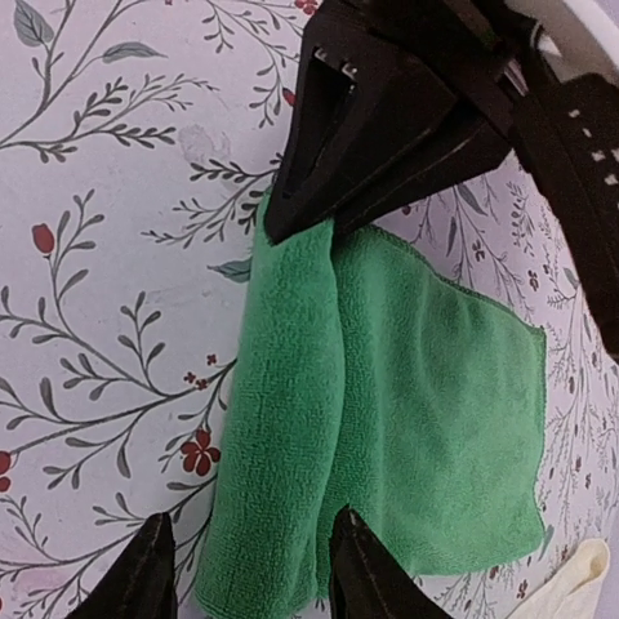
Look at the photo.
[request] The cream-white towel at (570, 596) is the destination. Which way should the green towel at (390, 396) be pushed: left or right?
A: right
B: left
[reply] A: right
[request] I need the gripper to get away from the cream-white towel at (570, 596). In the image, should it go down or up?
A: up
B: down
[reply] A: up
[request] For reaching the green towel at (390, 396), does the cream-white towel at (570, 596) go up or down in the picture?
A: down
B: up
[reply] B: up
